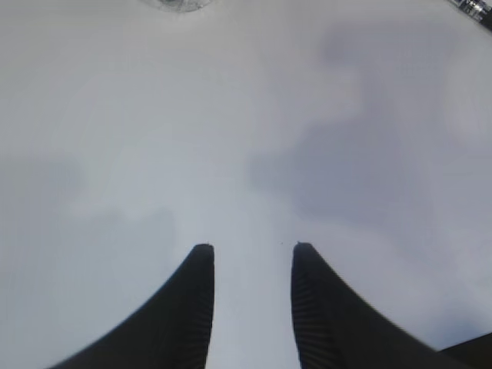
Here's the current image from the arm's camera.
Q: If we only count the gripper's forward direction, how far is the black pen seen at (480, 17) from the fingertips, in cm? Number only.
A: 19.1
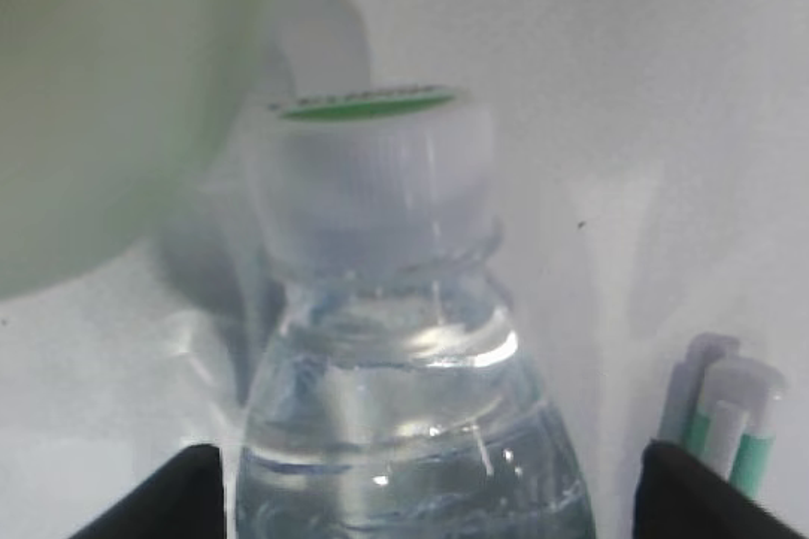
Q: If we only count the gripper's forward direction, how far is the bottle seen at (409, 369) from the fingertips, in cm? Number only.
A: 1.1
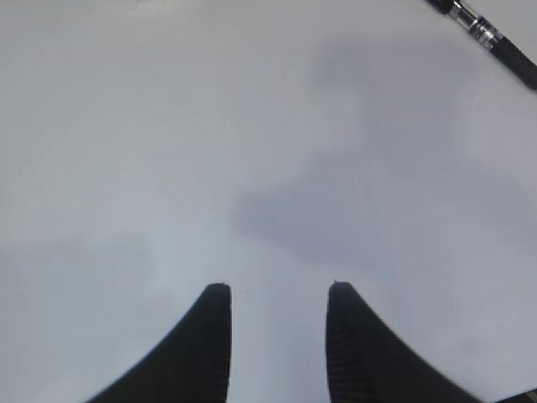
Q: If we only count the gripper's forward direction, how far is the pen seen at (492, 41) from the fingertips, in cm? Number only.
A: 20.7
